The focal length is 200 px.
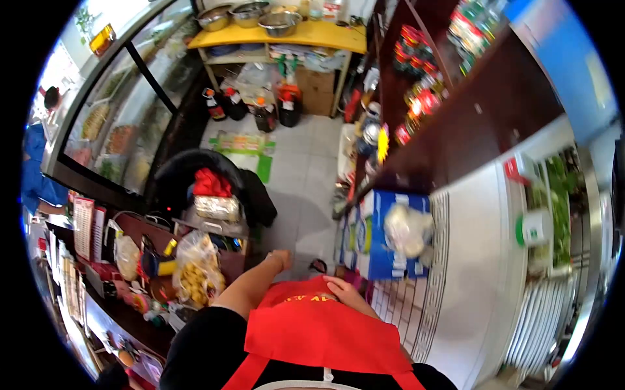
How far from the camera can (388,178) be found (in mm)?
647

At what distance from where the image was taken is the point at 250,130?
1527 mm

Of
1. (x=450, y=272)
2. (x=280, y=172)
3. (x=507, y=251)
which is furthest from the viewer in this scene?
(x=280, y=172)

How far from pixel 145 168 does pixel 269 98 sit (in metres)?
1.02

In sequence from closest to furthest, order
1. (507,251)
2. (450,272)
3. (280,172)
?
(507,251), (450,272), (280,172)

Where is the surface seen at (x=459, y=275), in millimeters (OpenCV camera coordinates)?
(366, 245, 408)

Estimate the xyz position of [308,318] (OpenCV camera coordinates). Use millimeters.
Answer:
(-25, 204, 255)

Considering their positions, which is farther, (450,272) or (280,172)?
(280,172)

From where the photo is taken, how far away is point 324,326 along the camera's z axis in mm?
239

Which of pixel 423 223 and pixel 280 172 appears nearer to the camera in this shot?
pixel 423 223

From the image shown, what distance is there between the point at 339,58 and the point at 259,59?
522 millimetres

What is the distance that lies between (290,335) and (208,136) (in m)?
1.77

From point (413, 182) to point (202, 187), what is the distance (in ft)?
3.06

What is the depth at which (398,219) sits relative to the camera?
55.1cm

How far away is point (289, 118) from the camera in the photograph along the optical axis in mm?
1455

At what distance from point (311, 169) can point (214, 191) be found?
0.75m

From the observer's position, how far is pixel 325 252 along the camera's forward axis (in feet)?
4.25

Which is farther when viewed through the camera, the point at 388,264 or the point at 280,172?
the point at 280,172

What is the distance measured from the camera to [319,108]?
1.56m

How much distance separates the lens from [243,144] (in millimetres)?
1481

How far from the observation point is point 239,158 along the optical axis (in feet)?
4.79

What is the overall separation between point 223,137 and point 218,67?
1.968 ft

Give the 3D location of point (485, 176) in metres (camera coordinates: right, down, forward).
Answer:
(0.413, -0.022, 0.388)
